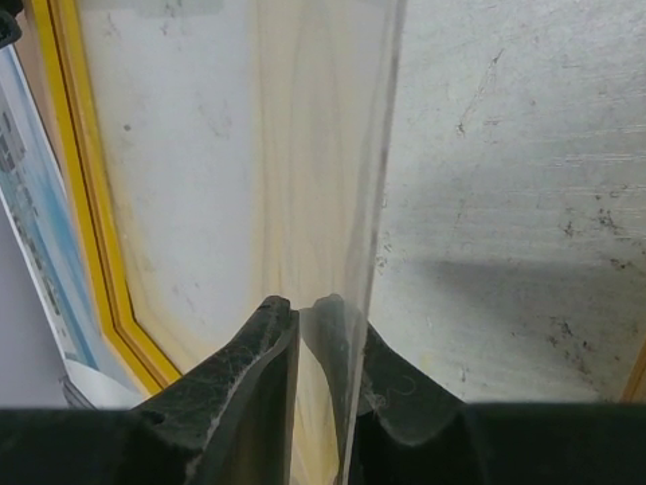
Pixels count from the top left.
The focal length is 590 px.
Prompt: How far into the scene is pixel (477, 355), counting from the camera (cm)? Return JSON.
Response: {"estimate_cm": 15.3}

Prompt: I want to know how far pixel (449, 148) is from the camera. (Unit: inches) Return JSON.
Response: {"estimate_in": 5.4}

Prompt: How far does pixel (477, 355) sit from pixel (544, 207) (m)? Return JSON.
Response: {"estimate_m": 0.048}

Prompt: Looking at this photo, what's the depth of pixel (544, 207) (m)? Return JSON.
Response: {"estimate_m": 0.123}

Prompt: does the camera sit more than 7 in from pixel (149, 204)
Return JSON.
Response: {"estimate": true}

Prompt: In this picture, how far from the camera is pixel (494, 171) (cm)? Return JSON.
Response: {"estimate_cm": 12.9}

